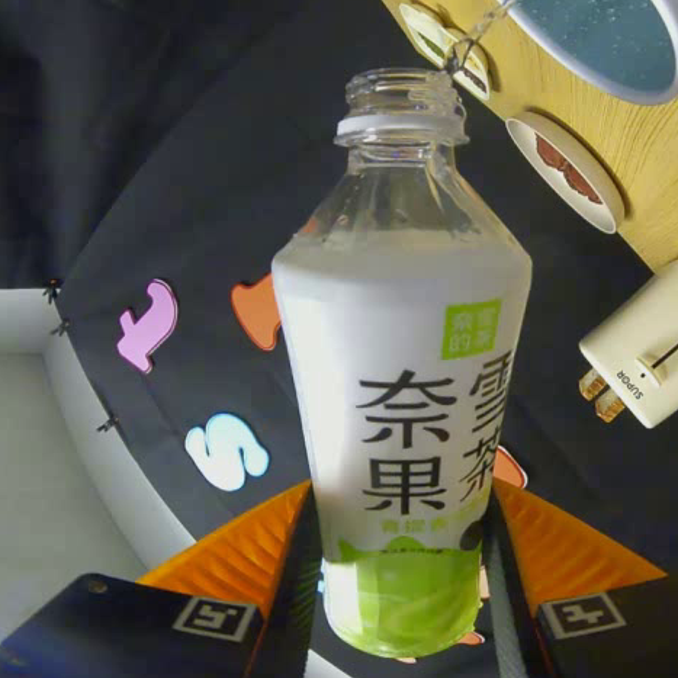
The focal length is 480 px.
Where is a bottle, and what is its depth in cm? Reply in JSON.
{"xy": [399, 269], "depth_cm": 8.3}
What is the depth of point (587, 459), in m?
0.66
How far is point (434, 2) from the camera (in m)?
0.38
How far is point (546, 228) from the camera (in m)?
0.70
